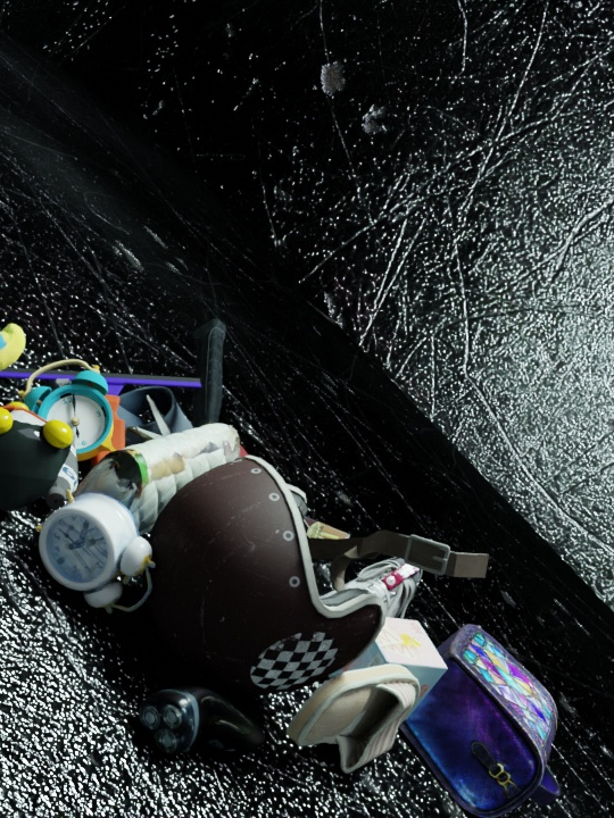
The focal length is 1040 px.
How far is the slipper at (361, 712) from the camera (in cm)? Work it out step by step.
Edges: (405, 667), (343, 773)
Physical span across the line of sight ≈ 12.8 cm
Apparent span = √((405 - 343)² + (773 - 667)²) = 123 px
Depth = focal length × physical span / apparent span = 1040 × 12.8 / 123 = 108.2 cm
